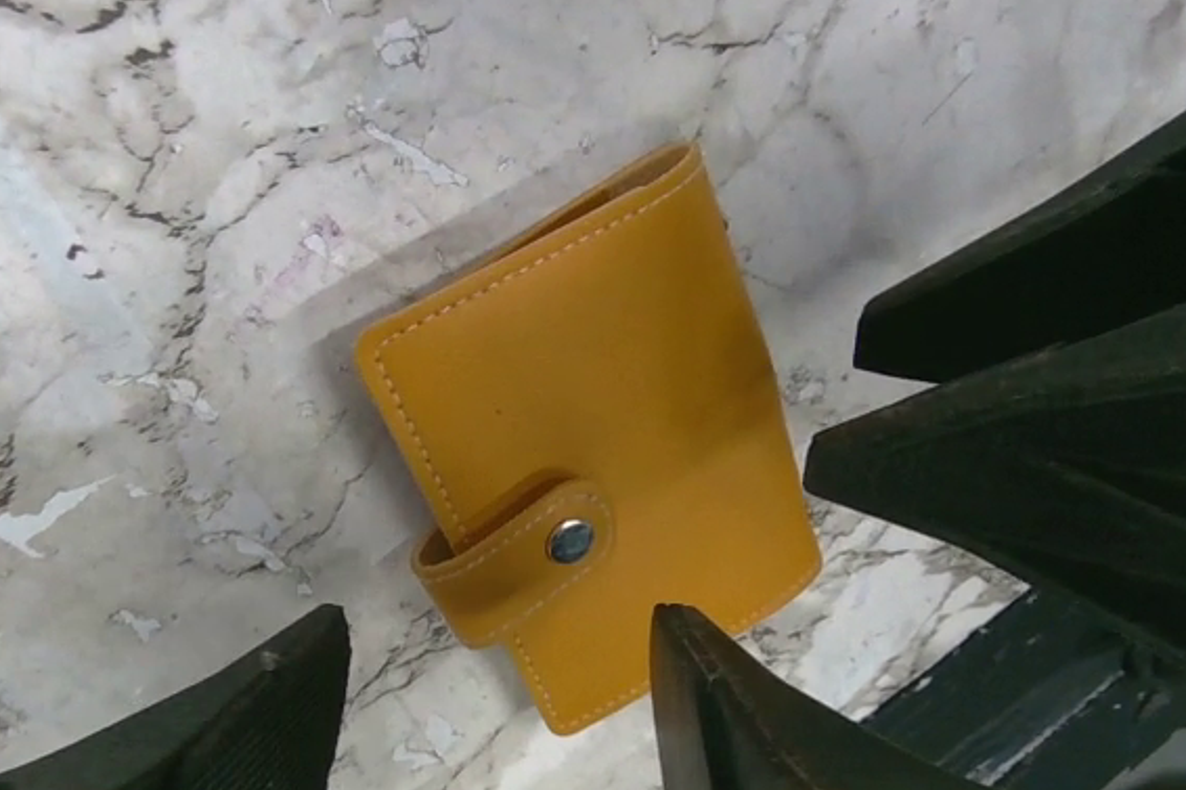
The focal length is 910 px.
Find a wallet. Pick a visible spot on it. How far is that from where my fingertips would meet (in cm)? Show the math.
Where the fingertips would meet: at (498, 623), depth ≈ 14.9 cm
Wallet: at (568, 378), depth ≈ 16.4 cm
Forward = object depth − fingertip depth = 16.4 − 14.9 = 1.5 cm
Right of the fingertips ≈ 1.2 cm
Down from the fingertips ≈ -4.2 cm
Distance = √(forward² + right² + down²) = √(1.5² + 1.2² + (-4.2)²) = 4.6 cm
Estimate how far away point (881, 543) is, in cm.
24.6
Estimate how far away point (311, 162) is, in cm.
14.8
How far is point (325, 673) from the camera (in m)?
0.124
